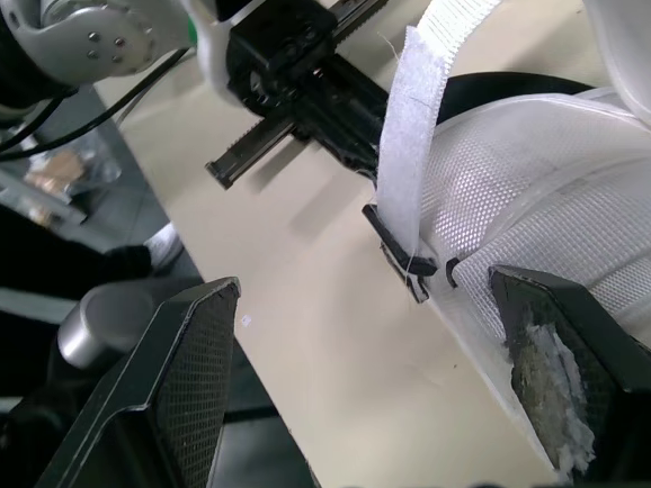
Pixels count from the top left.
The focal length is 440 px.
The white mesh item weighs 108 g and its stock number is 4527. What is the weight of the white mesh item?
The white mesh item weighs 108 g.
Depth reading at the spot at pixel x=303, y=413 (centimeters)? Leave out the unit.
18.2
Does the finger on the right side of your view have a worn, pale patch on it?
Yes, the right finger has a rough, pale patch on its inner surface.
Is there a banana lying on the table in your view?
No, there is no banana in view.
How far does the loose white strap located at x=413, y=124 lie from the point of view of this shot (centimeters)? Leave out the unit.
9.3
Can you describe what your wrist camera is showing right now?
I see a pale tabletop with a white mesh item and a white strap on the right, between my two dark gripper fingers. Another robot arm with a black gripper reaches in from the top left. Beyond the table edge on the left is a grey floor, with part of a shoe and some clutter visible.
